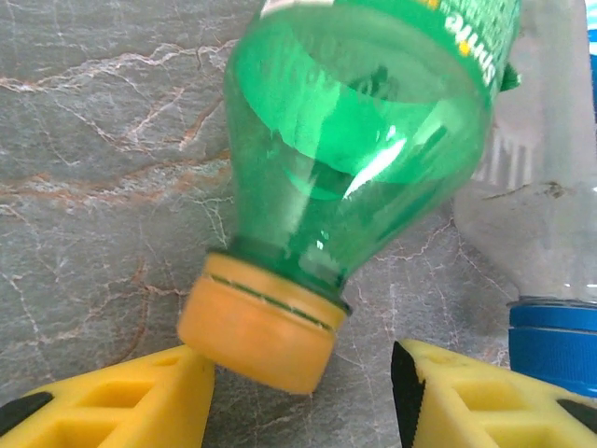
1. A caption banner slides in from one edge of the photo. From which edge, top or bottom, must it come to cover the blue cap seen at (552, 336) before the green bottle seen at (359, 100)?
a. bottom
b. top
a. bottom
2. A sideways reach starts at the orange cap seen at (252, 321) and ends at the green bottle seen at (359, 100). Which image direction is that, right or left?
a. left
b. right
b. right
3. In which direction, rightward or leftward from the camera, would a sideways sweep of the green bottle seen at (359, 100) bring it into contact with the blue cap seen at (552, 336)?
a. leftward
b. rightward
b. rightward
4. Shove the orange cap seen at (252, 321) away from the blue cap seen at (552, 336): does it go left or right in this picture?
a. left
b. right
a. left
